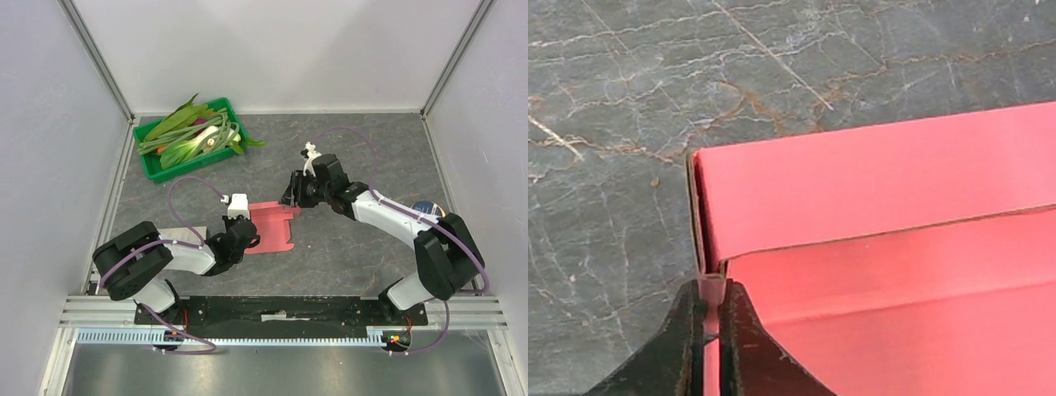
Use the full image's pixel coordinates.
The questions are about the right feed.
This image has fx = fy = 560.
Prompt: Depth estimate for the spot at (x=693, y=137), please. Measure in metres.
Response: Approx. 0.193 m.

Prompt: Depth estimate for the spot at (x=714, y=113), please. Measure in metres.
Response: Approx. 0.197 m.

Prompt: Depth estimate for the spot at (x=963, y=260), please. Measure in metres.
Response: Approx. 0.187 m.

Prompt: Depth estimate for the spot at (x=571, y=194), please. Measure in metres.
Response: Approx. 0.178 m.

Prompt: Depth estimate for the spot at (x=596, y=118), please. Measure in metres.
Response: Approx. 0.189 m.

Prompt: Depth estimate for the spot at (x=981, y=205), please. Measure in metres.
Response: Approx. 0.109 m.

